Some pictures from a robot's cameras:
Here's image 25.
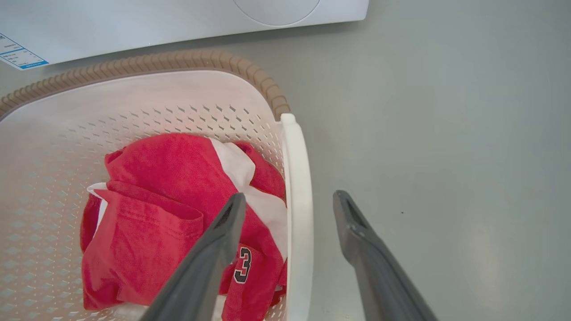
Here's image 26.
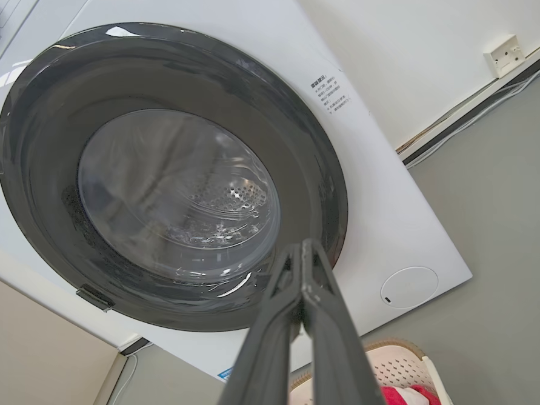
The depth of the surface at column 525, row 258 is 45.7 cm.
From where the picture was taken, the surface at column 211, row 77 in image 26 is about 30.5 cm away.
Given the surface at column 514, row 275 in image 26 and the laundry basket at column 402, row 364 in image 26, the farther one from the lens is the surface at column 514, row 275 in image 26.
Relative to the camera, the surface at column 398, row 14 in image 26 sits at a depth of 70.9 cm.
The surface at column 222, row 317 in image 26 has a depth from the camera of 49.7 cm.
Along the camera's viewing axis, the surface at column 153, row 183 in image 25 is 16.6 cm out.
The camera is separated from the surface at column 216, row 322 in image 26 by 50.3 cm.
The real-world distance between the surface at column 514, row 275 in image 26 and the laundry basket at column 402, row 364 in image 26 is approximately 25.7 cm.
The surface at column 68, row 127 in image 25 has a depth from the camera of 16.4 cm.
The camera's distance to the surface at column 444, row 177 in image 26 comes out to 73.0 cm.
